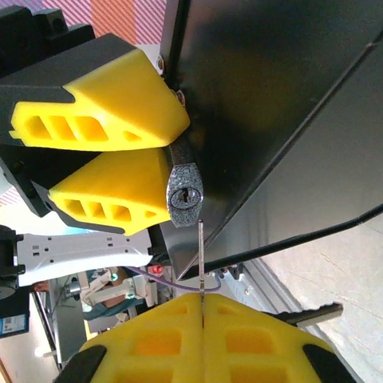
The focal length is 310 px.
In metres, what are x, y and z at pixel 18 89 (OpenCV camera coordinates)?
(-0.058, -0.034, 0.106)

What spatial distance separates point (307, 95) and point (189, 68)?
0.065 m

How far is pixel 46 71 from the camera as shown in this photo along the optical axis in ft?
0.366

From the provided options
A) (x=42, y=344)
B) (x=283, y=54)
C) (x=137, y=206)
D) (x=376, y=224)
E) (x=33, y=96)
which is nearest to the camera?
(x=283, y=54)

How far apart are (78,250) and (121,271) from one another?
3.654ft

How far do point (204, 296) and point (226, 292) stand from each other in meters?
0.561

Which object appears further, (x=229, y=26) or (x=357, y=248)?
(x=357, y=248)

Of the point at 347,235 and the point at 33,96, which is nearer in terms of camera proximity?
the point at 33,96

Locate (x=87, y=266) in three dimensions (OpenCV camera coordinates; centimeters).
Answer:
(-16.2, 11.7, 49.1)

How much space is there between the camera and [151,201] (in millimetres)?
128

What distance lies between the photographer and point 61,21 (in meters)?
0.151

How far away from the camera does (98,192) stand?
5.37 inches

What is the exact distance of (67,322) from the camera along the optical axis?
41.71 inches

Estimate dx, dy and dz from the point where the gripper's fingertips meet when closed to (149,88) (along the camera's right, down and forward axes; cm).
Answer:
(-1.8, -7.1, 1.8)

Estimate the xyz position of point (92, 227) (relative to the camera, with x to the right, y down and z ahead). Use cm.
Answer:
(-4.8, 1.7, 15.2)

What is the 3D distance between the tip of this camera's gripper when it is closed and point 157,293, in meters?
1.510

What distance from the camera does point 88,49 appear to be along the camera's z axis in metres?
0.124

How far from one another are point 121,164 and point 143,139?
4.7 centimetres

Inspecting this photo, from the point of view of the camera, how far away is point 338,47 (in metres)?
0.053

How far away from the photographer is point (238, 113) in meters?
0.089

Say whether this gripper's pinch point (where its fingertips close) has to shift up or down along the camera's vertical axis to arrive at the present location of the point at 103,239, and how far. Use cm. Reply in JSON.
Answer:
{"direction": "down", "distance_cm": 4.1}

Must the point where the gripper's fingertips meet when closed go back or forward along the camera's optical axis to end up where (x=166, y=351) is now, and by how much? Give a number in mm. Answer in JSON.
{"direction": "back", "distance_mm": 21}

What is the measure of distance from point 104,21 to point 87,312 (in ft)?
4.491

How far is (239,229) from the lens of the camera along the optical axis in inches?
5.49

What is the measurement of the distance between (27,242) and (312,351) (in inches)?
18.72

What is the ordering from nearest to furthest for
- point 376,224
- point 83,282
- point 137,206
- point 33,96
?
1. point 33,96
2. point 137,206
3. point 376,224
4. point 83,282

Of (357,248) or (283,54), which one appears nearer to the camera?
(283,54)
